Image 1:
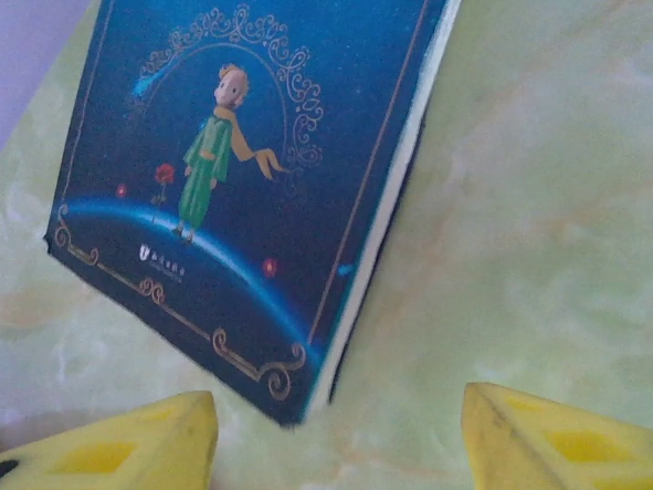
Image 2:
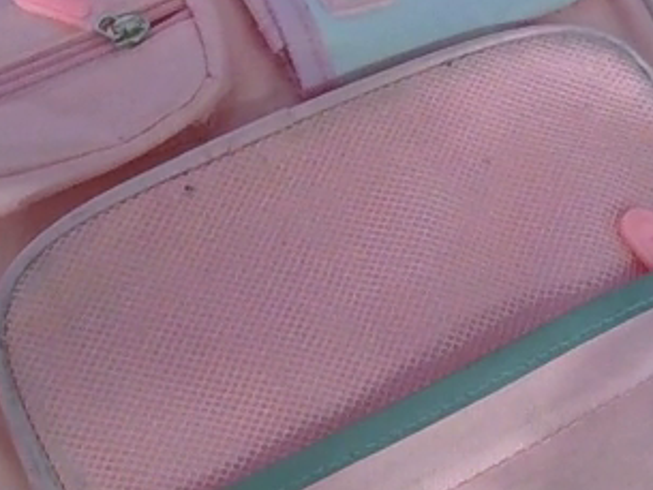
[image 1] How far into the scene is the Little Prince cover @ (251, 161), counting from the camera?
It's about 13.4 centimeters away.

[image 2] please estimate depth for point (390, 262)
Approximately 23.8 centimeters.

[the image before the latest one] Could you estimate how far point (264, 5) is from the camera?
Estimated at 13.4 centimeters.

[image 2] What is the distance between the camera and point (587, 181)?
Roughly 25.7 centimeters.

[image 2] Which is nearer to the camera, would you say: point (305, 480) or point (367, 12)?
I'd say point (305, 480).

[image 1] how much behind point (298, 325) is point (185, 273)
About 2.4 centimeters further away.

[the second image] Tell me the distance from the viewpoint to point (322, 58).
I'd estimate 25.9 centimeters.

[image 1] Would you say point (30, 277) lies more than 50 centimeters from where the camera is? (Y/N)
N

